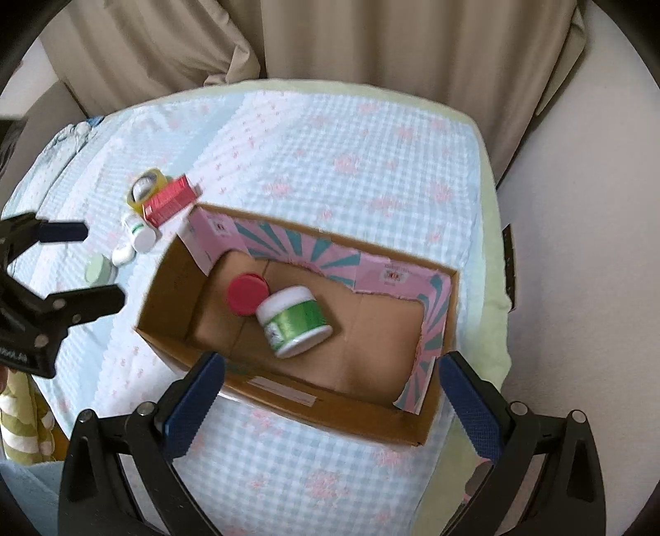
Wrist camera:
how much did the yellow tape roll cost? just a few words can't tell from the photo
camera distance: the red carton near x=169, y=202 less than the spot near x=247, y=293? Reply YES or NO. NO
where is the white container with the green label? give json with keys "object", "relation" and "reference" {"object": "white container with green label", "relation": "in", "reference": "cardboard box"}
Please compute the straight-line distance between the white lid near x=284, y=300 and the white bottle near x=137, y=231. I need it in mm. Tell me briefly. About 317 mm.
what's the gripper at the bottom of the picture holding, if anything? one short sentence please it isn't holding anything, its jaws are open.
